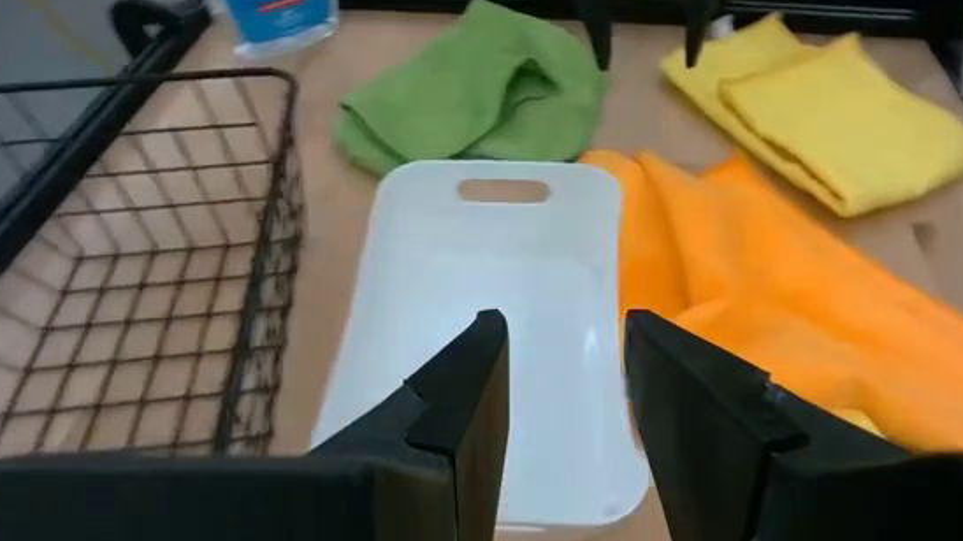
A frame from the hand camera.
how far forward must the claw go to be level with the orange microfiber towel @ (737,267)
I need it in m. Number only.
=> 0.234
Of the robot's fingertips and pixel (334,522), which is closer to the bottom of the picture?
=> pixel (334,522)
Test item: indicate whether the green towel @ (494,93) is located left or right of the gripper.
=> left
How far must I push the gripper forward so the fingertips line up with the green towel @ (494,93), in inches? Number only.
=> 15.2
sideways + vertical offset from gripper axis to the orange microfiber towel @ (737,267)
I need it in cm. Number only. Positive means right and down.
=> 13.0, 7.9
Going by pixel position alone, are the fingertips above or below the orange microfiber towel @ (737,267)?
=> below
